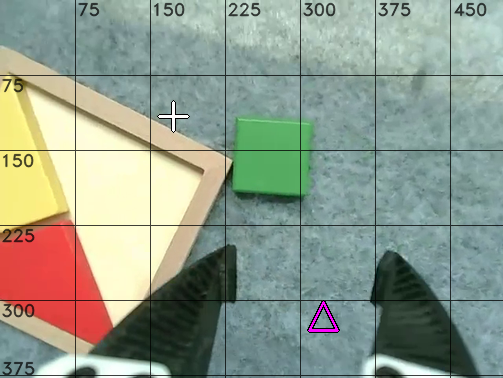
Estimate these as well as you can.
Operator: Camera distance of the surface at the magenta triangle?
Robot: 17.9 cm.
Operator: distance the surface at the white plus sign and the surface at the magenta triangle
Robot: 12.4 cm.
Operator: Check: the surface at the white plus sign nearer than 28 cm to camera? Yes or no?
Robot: Yes.
